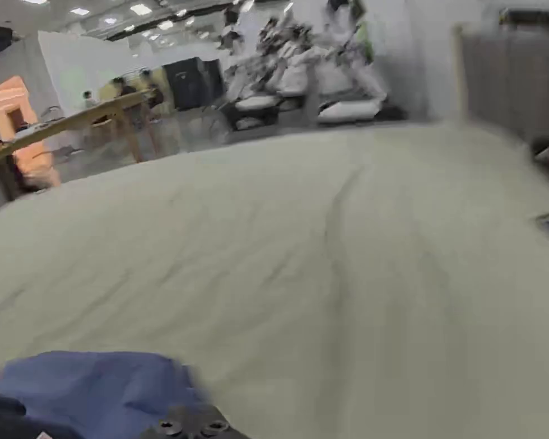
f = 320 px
Input: The surface at 243,60: more than 1 m from the lens or not?
Output: yes
Input: The surface at 203,36 — depth (meters)?
Output: Relative to the camera, the surface at 203,36 sits at a depth of 7.09 m.
Input: When you look at this photo, can you tell me which of the two, the surface at 291,79 or the surface at 150,38, is positioned farther away from the camera that took it?
Output: In terms of distance to the camera, between the surface at 291,79 and the surface at 150,38 the larger belongs to the surface at 150,38.
Input: What depth would a depth sensor at the camera report for the surface at 445,316 (meters)?
Output: Along the camera's viewing axis, the surface at 445,316 is 0.28 m out.
Input: distance from camera to the surface at 198,294 (meters)?
Output: Along the camera's viewing axis, the surface at 198,294 is 0.35 m out.
Input: Straight-line distance, the surface at 291,79 to the surface at 343,225 (meters)?
Output: The surface at 291,79 and the surface at 343,225 sit about 4.89 m from each other.
Input: the depth at the surface at 343,225 (meters)?
Output: In camera coordinates, the surface at 343,225 has a depth of 0.46 m.
Input: Calculate the distance from the surface at 445,316 to the surface at 150,38. Report lengths in meters.
Output: The vector from the surface at 445,316 to the surface at 150,38 has a length of 8.72 m.
